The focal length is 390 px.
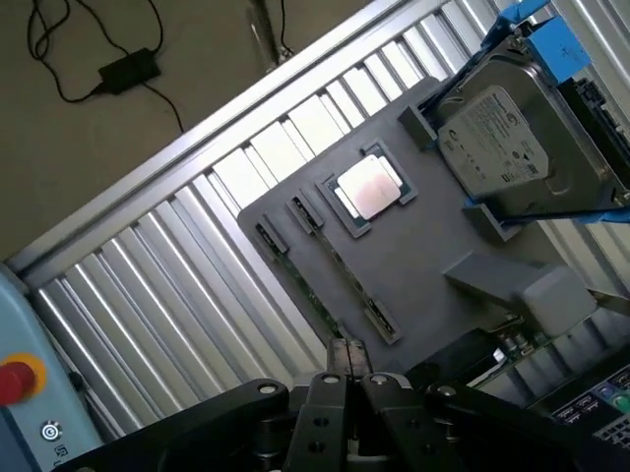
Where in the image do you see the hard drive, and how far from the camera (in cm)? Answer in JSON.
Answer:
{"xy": [512, 147], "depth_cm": 22.6}

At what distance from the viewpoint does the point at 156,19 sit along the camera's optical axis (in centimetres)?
118.2

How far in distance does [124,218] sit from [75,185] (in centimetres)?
105.9

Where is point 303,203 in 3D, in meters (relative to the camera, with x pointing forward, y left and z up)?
(0.306, 0.008, 0.030)

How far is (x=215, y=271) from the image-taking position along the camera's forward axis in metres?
0.341

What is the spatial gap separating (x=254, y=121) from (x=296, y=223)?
0.317 ft

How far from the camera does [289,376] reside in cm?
34.1

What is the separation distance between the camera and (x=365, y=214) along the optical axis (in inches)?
12.33

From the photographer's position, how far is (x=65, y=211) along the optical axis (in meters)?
1.213

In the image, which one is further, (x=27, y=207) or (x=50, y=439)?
(x=27, y=207)

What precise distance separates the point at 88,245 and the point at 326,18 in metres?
1.123

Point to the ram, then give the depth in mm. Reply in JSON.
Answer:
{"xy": [325, 281], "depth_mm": 330}

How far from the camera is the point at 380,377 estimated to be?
0.115m

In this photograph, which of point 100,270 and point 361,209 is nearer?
point 361,209

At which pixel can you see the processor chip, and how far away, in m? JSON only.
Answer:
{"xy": [366, 188], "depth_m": 0.312}

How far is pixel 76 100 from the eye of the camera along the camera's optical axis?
3.930ft

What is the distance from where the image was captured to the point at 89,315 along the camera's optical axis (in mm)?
343

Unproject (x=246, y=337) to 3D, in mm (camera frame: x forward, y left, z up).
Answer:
(342, 60, -86)

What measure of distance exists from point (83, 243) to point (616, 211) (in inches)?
15.19

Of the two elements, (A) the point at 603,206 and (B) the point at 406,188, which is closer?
(A) the point at 603,206
